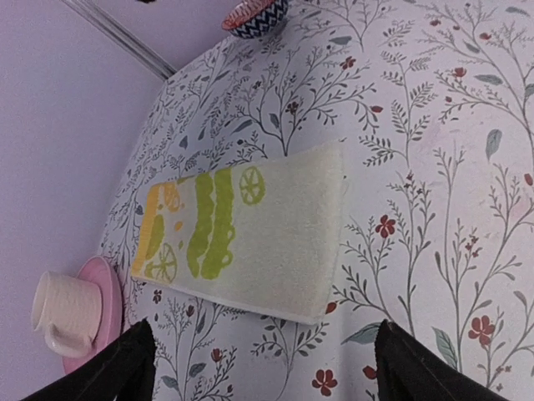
**In which direction and by how much should the end effector translate sideways to align with the towel at pixel 242,237?**
Left: 2cm.

**The towel at pixel 242,237 is how far from the camera?
a) 22cm
b) 42cm**
a

